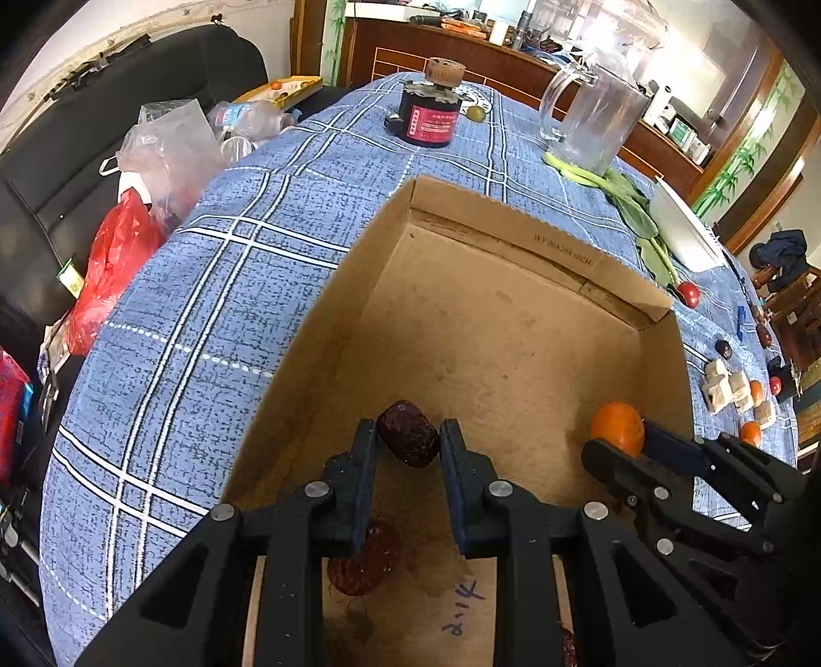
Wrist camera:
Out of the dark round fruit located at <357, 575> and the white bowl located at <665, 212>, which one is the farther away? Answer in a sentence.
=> Of the two, the dark round fruit located at <357, 575> and the white bowl located at <665, 212>, the farther is the white bowl.
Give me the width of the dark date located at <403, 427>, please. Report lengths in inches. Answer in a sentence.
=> To fit around the dark date located at <403, 427>, the fingers should spread 0.7 inches.
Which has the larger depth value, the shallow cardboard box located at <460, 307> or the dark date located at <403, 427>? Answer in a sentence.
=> Depth comparison of the shallow cardboard box located at <460, 307> and the dark date located at <403, 427>: the farther is the shallow cardboard box.
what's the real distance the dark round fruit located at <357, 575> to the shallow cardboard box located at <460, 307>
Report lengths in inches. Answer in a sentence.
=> The straight-line distance between the dark round fruit located at <357, 575> and the shallow cardboard box located at <460, 307> is 5.5 inches.
